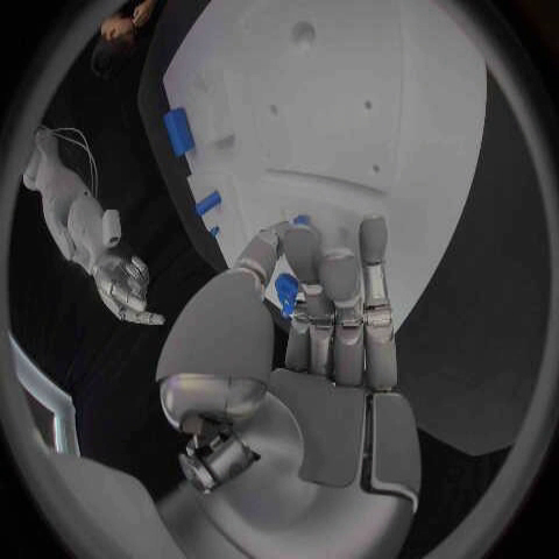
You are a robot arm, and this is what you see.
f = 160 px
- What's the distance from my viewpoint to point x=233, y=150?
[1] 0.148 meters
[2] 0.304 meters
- [1]
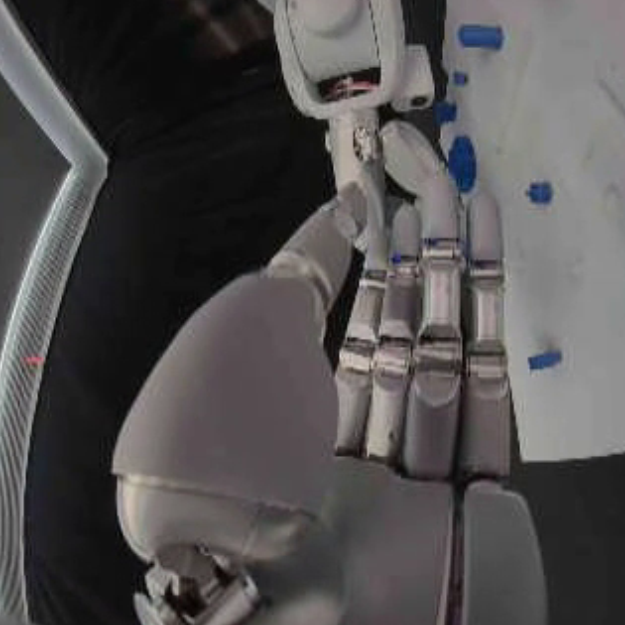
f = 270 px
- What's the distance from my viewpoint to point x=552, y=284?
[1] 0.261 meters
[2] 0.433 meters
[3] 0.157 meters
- [3]
